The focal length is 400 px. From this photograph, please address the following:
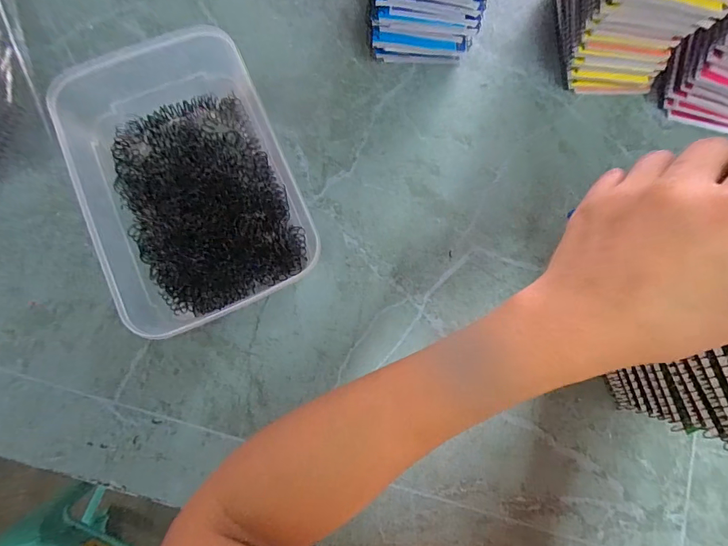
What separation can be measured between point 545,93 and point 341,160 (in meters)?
0.229

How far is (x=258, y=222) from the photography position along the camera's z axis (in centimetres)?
35.2

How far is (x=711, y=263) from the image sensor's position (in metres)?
0.150

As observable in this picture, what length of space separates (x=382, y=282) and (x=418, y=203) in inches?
3.42

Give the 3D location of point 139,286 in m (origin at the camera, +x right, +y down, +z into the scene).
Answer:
(-0.187, 0.011, 0.335)

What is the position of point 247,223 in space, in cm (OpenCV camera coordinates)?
(-10.0, -4.3, 34.6)

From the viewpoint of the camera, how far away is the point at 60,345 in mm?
382

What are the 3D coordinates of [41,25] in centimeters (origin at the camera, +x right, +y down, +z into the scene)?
(-34.1, -26.2, 42.6)

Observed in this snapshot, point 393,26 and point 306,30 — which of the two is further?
point 306,30

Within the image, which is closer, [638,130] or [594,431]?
[594,431]

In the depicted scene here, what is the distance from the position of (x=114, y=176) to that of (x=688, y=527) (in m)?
0.607

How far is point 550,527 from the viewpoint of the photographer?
0.352m

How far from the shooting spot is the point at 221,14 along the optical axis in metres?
0.431

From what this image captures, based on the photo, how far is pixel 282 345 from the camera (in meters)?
0.367

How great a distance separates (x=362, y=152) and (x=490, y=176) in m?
0.131

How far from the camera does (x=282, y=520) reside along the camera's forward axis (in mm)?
197

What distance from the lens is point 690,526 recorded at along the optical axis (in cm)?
35.8

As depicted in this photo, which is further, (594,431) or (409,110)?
(409,110)

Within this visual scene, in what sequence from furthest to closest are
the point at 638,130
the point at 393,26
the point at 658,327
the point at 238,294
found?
the point at 638,130, the point at 393,26, the point at 238,294, the point at 658,327

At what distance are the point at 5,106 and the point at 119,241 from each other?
0.228 meters

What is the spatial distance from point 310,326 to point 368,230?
0.107 meters

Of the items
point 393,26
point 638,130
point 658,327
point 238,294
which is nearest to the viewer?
point 658,327

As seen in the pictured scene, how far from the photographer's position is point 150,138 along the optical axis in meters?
0.389
